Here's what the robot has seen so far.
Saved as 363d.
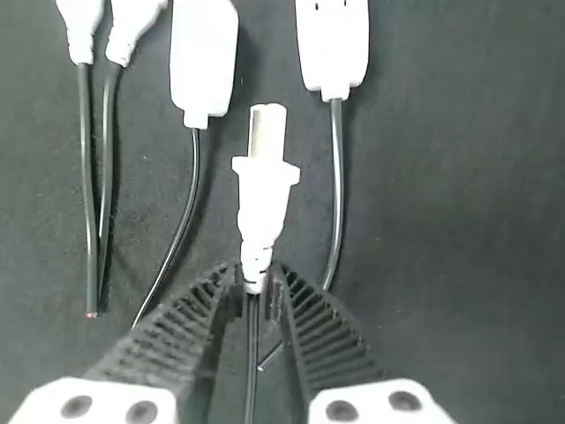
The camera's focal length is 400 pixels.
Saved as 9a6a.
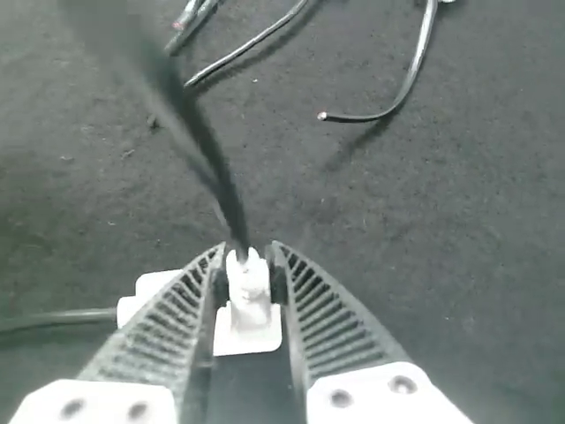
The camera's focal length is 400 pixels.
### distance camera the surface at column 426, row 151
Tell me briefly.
That's 18.9 centimetres.

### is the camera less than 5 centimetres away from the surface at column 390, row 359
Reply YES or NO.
NO

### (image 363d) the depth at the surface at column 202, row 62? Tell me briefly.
17.3 centimetres, roughly.

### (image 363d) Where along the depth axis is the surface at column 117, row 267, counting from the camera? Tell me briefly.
Around 20.3 centimetres.

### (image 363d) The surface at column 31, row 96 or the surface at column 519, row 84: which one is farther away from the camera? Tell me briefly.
The surface at column 31, row 96 is more distant.

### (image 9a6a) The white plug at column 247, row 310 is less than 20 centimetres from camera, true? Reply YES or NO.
YES

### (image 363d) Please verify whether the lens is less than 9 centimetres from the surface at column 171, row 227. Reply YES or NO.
NO

